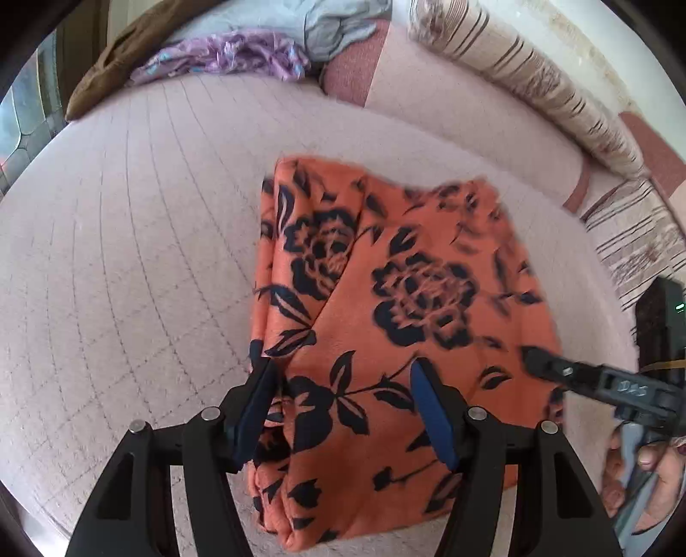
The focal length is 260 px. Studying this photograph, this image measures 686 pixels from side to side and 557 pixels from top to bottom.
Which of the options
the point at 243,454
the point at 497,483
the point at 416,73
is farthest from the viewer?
the point at 416,73

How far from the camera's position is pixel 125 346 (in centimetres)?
13.1

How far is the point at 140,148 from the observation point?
206 mm

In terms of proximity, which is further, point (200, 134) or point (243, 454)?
point (200, 134)

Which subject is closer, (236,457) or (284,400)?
(236,457)

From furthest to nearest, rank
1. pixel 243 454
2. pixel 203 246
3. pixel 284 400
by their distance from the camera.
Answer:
pixel 203 246, pixel 284 400, pixel 243 454

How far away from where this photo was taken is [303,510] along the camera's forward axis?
0.088 metres

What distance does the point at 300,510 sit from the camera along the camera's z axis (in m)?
0.087

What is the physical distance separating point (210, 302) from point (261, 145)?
0.683 feet

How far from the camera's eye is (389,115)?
0.428 metres

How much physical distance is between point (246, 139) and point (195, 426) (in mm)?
311

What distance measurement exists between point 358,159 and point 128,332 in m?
0.303

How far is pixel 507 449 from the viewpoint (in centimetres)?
6.0

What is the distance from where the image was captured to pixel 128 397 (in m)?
0.117

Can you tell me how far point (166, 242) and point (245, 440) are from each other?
17.6cm

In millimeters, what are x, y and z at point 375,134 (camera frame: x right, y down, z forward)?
(52, -247, 355)

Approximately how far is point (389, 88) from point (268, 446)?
0.552 m

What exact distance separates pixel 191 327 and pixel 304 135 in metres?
0.277

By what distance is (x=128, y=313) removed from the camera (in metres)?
0.142

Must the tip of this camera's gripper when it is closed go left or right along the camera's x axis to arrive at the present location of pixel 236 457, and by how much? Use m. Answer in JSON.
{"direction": "left", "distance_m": 0.030}

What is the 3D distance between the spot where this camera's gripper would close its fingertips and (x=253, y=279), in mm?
90

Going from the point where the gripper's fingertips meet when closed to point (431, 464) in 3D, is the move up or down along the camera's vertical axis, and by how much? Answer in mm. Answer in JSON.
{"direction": "down", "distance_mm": 56}

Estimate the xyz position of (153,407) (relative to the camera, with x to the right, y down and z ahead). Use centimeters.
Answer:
(-11.6, 7.0, 12.0)

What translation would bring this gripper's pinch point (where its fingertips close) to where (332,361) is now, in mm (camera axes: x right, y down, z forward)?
(-5, 1, 5)

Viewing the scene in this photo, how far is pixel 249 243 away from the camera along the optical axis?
19.4 centimetres

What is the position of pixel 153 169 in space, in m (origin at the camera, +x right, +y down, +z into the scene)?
(-0.198, -0.130, 0.202)

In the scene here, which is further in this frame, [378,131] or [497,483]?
[378,131]
